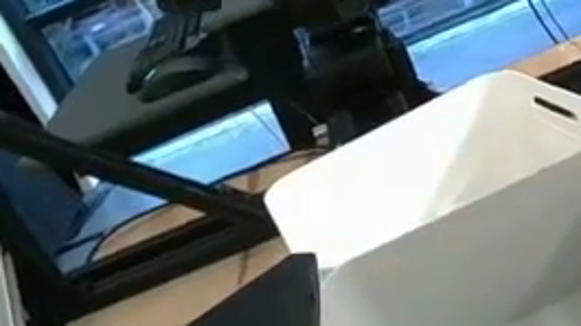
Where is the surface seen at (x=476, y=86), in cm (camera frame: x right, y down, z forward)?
(13.2, -5.4, 48.8)

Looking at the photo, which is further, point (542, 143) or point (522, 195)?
point (542, 143)

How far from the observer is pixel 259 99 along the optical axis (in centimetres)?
104.9

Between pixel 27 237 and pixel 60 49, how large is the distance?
3.22 meters

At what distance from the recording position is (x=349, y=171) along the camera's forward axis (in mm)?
476

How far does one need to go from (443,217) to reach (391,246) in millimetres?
31

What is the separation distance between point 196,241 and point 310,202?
28.4cm

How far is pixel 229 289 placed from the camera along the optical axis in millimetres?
649

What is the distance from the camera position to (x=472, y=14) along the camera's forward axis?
3472 millimetres

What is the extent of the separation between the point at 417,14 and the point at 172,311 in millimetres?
3058

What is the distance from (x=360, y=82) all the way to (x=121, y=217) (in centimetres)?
35.9

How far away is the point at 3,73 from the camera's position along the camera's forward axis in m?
3.44

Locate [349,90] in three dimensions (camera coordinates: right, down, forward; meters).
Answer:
(0.055, -0.065, 0.640)

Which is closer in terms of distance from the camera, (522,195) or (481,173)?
(522,195)

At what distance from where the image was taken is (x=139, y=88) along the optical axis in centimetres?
114.0

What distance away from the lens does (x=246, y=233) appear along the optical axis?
699 mm

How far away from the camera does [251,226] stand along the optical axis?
699mm

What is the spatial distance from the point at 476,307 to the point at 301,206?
132mm

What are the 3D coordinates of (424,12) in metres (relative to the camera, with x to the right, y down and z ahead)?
(0.672, -0.755, 3.486)

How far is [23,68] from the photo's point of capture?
354.1 cm

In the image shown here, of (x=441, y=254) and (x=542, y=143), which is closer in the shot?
(x=441, y=254)

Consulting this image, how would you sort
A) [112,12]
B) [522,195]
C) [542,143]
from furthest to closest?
[112,12], [542,143], [522,195]

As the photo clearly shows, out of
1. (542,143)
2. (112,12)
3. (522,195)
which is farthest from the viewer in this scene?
(112,12)
